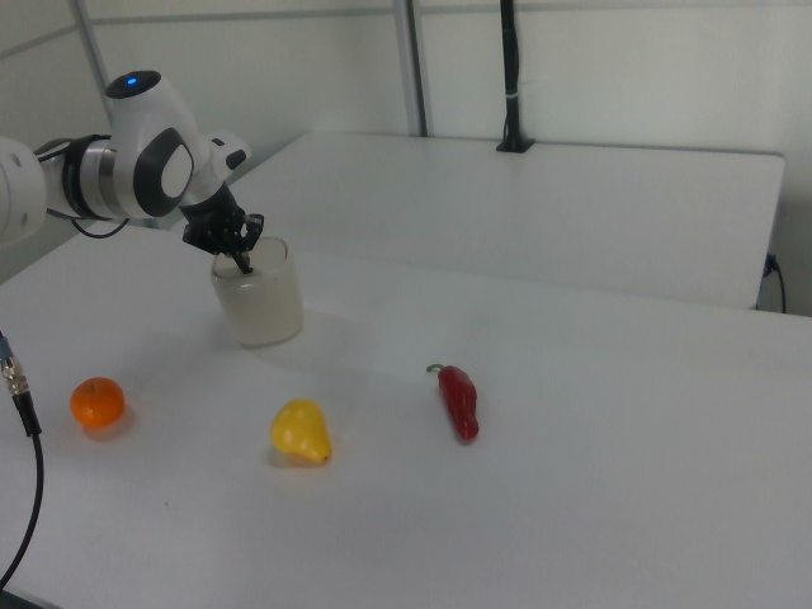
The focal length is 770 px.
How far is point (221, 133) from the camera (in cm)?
108.5
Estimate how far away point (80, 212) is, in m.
0.95
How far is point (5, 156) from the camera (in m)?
0.70
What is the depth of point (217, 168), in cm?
104.4
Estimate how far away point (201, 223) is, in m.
1.09
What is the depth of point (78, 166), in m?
0.92
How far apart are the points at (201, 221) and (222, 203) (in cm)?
4.0
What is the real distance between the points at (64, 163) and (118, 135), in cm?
7.7
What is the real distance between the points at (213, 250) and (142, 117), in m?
0.29
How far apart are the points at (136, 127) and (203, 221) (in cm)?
19.8
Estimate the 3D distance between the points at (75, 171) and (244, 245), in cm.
30.4
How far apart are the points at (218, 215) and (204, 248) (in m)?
0.10
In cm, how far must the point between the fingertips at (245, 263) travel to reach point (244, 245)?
5.3
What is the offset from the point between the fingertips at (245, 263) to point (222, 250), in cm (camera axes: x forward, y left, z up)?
-4.4, 2.6, 1.7
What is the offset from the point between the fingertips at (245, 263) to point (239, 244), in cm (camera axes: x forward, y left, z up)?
-5.5, -0.2, 2.6
